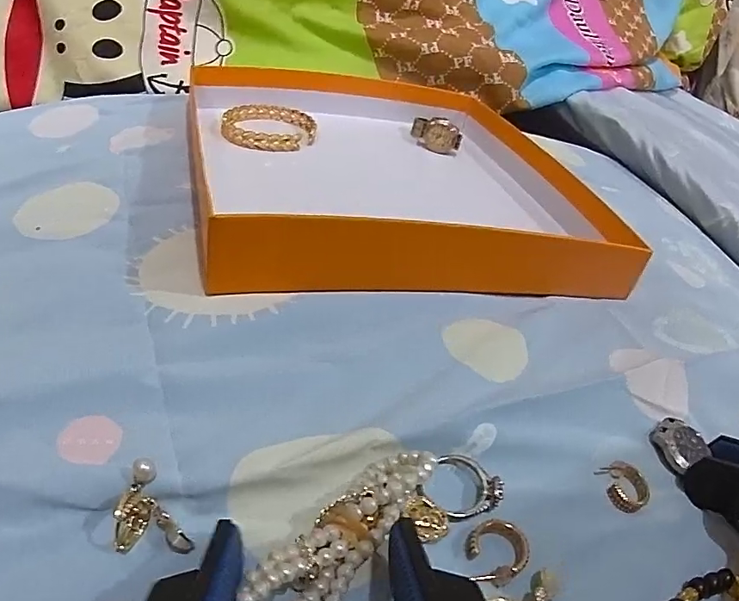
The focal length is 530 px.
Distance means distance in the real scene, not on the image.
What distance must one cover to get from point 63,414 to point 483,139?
12.83 inches

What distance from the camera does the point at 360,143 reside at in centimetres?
32.1

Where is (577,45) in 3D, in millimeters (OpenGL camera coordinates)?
(253, 315, -554)

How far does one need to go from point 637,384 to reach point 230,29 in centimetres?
41.7

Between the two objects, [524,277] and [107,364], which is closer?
[107,364]

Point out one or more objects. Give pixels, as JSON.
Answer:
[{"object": "pearl bracelet", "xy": [313, 577]}]

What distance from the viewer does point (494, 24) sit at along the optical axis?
0.51 m

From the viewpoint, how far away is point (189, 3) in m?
0.39

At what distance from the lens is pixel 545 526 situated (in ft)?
0.45

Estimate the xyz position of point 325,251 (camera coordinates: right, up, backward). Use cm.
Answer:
(-1.5, 1.7, -18.2)

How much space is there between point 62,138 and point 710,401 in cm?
36.5

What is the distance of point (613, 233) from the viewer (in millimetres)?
258

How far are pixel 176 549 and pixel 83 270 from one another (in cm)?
11.6

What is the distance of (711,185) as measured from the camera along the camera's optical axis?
398mm

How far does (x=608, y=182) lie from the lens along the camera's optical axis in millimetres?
401

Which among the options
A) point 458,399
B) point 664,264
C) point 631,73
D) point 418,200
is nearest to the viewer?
point 458,399

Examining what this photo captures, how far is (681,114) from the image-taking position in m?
0.64

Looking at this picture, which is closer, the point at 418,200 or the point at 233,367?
the point at 233,367
